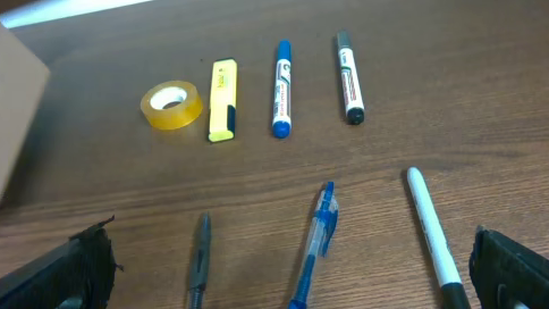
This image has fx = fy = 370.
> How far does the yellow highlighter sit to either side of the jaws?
left: 0.073 m
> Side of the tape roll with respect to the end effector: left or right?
left
